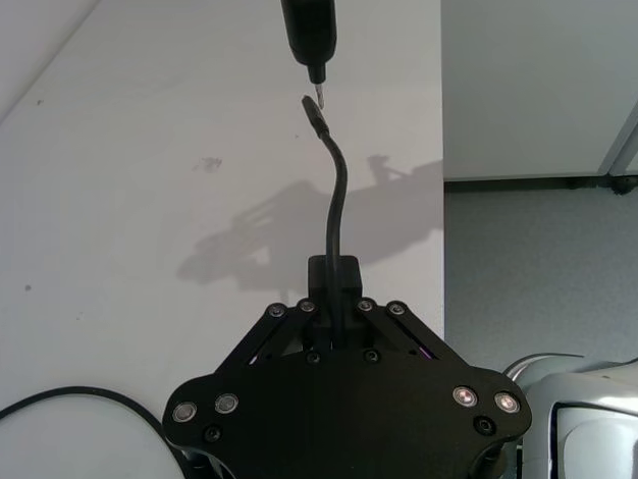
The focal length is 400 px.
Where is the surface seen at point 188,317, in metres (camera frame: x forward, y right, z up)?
(0.285, -0.093, -0.055)

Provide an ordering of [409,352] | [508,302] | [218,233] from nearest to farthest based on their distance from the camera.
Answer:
[409,352]
[218,233]
[508,302]

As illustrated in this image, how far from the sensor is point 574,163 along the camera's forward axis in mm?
1178

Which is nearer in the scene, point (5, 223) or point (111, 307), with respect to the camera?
point (111, 307)

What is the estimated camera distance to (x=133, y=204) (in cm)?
35.6

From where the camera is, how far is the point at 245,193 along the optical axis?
340mm

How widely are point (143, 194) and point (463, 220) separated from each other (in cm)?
108.0

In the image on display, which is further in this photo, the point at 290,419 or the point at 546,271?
the point at 546,271

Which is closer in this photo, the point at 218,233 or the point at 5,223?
the point at 218,233

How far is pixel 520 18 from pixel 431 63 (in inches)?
25.39

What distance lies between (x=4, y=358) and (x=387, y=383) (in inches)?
12.47

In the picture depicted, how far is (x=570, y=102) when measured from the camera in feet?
3.32

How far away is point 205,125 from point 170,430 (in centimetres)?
34.8

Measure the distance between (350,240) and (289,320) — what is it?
6.21 inches

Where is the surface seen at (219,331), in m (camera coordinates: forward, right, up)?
(0.275, -0.068, -0.063)

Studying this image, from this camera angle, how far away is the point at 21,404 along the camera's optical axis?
10.67 inches

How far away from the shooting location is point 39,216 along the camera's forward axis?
369mm

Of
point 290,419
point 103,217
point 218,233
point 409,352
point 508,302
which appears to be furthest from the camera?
point 508,302

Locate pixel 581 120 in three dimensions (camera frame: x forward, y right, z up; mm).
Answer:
(1051, 694, 314)

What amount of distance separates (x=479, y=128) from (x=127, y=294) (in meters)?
1.07

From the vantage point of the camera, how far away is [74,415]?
26.2 cm

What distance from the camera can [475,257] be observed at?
1.18 m

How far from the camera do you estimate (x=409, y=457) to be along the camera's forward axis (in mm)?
88
